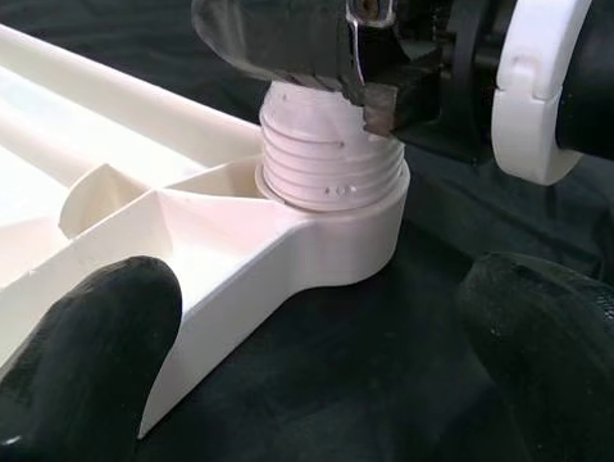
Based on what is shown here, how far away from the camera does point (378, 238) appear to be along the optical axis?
18.5 centimetres

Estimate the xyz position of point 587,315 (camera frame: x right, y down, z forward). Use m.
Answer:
(0.038, 0.012, 0.072)

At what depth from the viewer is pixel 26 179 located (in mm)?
244

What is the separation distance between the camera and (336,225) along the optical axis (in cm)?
17.3

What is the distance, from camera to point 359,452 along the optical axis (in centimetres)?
16.0

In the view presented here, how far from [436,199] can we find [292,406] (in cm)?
12.9

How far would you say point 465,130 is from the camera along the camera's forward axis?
110mm

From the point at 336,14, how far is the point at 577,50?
0.045 m

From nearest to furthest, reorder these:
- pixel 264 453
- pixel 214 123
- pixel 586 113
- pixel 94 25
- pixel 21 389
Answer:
pixel 21 389 < pixel 586 113 < pixel 264 453 < pixel 214 123 < pixel 94 25

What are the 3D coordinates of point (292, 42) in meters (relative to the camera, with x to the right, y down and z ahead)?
(-0.003, -0.042, 0.119)

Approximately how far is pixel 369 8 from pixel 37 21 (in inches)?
16.60

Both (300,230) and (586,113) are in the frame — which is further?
(300,230)

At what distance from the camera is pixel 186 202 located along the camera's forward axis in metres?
0.185

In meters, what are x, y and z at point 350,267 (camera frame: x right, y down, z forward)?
(0.016, 0.013, 0.190)

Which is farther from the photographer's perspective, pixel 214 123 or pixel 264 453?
pixel 214 123

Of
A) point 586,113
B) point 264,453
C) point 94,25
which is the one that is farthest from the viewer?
point 94,25

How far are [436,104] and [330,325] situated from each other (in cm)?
10.4

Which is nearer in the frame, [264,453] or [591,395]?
[591,395]

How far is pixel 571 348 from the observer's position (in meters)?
0.072

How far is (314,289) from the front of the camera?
0.667 ft

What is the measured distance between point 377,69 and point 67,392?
0.083 meters

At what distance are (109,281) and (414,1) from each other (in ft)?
0.246

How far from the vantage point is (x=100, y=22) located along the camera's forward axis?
42.3 cm
